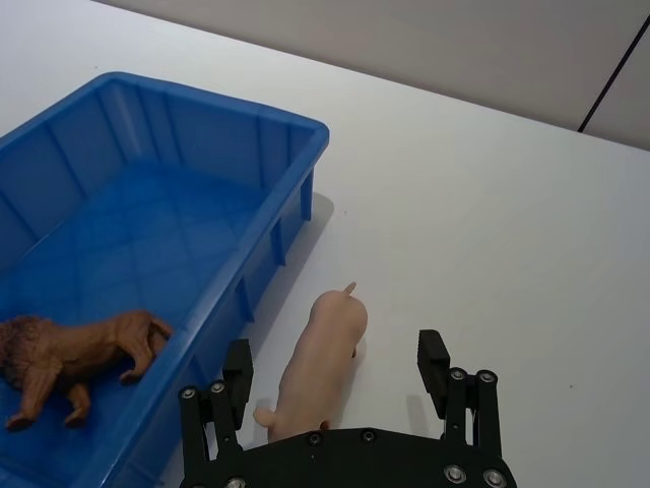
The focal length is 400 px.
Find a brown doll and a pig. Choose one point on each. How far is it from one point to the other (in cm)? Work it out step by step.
Brown doll: pixel (46, 356), depth ≈ 19.7 cm
Pig: pixel (319, 368), depth ≈ 18.4 cm
Offset across the image ≈ 13.6 cm
Depth offset = 19.7 − 18.4 = 1.3 cm
Total distance = √(offset across the image² + depth offset²) = √(13.6² + 1.3²) = 13.7 cm
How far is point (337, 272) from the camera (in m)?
0.279
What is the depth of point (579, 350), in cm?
24.7
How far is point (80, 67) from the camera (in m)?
0.439
